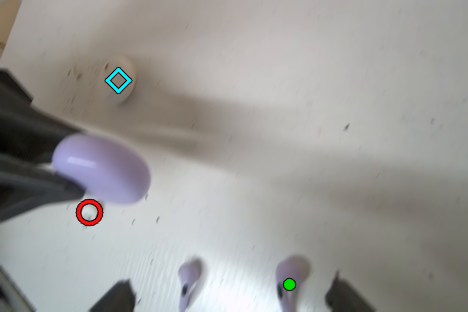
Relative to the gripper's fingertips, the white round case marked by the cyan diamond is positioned 11.6cm to the left, 3.3cm up and 20.9cm forward.
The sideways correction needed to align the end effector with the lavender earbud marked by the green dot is 3.6cm to the right.
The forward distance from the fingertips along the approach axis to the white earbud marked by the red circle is 14.1cm.
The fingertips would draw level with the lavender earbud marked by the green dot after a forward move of 3.7cm.
